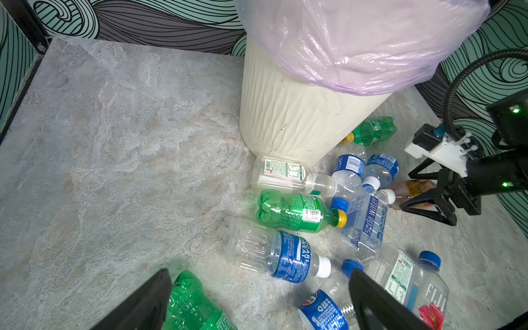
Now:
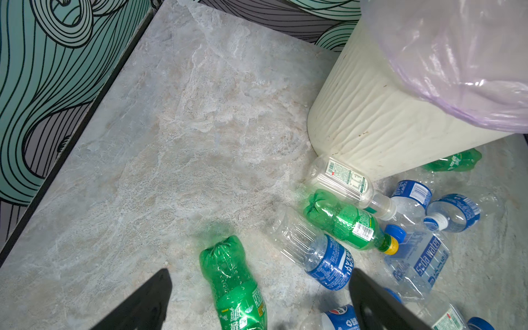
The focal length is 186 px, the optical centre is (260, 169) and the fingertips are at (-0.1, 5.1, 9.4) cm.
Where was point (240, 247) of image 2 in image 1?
[194, 280]
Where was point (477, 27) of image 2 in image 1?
[322, 16]
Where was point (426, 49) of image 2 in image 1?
[297, 42]
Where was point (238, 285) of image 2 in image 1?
[199, 322]
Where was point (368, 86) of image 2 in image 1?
[270, 83]
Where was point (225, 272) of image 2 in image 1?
[180, 315]
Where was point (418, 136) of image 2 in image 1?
[324, 116]
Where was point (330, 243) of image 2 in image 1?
[284, 238]
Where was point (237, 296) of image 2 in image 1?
out of view
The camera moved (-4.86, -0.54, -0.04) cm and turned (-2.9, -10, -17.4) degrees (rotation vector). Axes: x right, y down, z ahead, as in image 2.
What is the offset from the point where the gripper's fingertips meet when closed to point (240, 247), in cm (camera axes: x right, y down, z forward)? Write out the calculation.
Same point in image 1: (194, 280)
Lens distortion: small
Corrected for the turn = (194, 280) rotated by (2.9, 10, 17.4) degrees = (204, 244)
Parallax in x = 204 - 240 = -36 px
Pixels from centre = 204 - 260 = -56 px
Depth = (focal length * move right - pixels from centre * move ahead) / parallax = (186 * (-4.86) - (-56) * (-0.04)) / (-36) = (-903.96 - 2.24) / (-36) = -906.2 / (-36) = 25.2 cm
Right of the camera ~ -2.7 cm
Down from the camera ~ 9.9 cm
Offset = (right, down, depth) - fingertips = (-2.7, 9.9, 25.2) - (-0.1, 5.1, 9.4) = (-2.6, 4.8, 15.8) cm
Would closing now pinch that exact spot? no
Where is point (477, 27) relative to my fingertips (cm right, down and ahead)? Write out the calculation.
Same point in image 1: (322, 16)
Lens distortion: small
Corrected for the turn = (322, 16) rotated by (2.9, 10, 17.4) degrees = (417, 17)
Parallax in x = 417 - 477 = -60 px
Pixels from centre = 417 - 260 = 157 px
Depth = (focal length * move right - pixels from centre * move ahead) / parallax = (186 * (-4.86) - 157 * (-0.04)) / (-60) = (-903.96 - (-6.28)) / (-60) = -897.68 / (-60) = 15.0 cm
Right of the camera ~ 17.5 cm
Down from the camera ~ -10.8 cm
Offset = (right, down, depth) - fingertips = (17.5, -10.8, 15.0) - (-0.1, 5.1, 9.4) = (17.6, -15.9, 5.6) cm
Would closing now pinch that exact spot? no
